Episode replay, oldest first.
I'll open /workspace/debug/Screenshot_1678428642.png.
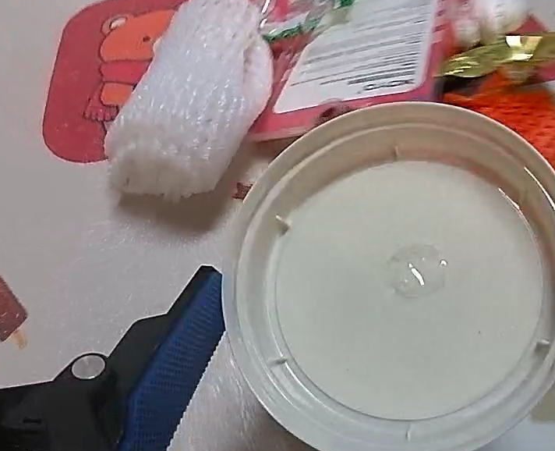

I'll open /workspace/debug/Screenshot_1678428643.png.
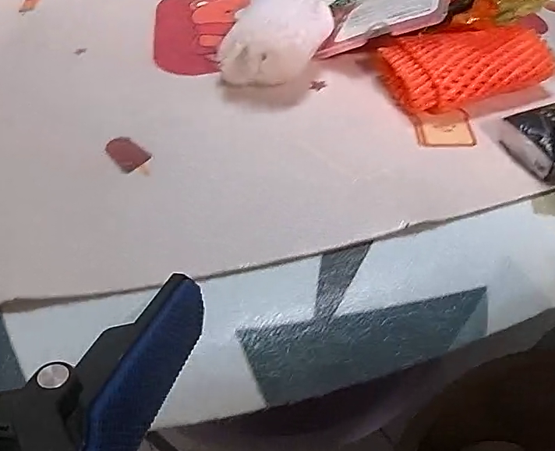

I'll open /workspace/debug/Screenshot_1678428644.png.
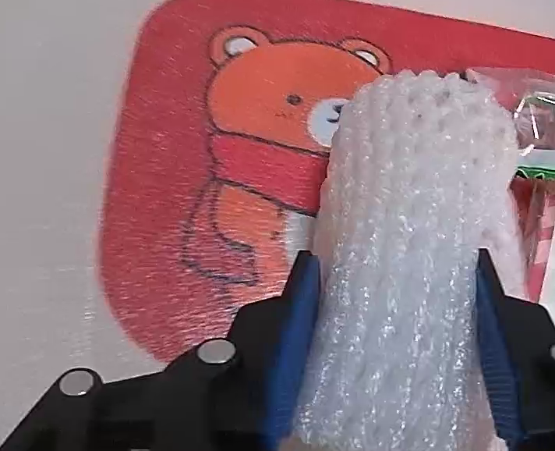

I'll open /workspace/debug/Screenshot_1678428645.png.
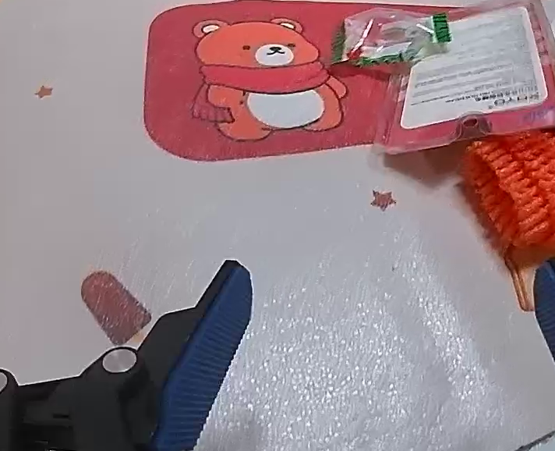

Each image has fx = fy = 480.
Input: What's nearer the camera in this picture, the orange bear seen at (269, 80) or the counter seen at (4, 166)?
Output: counter
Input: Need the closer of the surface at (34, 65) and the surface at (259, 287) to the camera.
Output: surface at (259, 287)
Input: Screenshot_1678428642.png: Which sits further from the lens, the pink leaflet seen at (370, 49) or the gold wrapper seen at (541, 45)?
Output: pink leaflet
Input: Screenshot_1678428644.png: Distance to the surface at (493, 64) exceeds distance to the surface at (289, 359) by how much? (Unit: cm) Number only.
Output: 13.6
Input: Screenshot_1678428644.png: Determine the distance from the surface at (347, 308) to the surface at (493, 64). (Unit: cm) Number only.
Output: 18.2
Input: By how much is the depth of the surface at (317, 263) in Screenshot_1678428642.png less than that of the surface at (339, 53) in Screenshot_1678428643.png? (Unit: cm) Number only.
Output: 22.8
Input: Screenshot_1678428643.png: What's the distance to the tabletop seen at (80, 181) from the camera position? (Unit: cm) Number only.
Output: 27.5
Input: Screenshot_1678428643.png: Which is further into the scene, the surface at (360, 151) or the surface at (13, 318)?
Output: surface at (360, 151)
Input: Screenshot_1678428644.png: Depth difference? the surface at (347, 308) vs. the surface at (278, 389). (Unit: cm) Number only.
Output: 3.0
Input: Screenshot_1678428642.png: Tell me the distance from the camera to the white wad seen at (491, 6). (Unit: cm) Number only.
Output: 27.8
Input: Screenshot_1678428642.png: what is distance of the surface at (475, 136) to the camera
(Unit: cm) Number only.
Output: 11.8
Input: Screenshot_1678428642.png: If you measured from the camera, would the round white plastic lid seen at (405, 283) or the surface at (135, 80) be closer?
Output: round white plastic lid seen at (405, 283)
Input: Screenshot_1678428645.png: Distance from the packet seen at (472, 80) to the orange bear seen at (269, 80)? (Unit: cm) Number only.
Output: 12.8
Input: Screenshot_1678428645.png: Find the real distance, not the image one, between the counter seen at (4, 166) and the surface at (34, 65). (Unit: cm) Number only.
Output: 9.4
